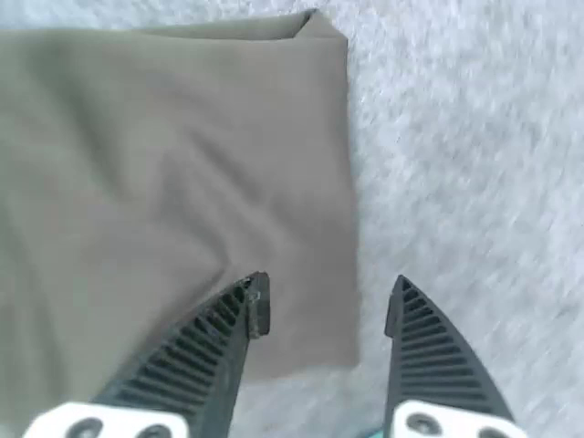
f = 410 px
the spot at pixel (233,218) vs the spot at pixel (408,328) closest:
the spot at pixel (408,328)
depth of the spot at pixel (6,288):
17.6 cm
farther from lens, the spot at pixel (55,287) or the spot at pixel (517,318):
the spot at pixel (517,318)
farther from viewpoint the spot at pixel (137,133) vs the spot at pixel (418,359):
the spot at pixel (137,133)
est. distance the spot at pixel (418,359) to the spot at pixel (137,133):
14.1 cm
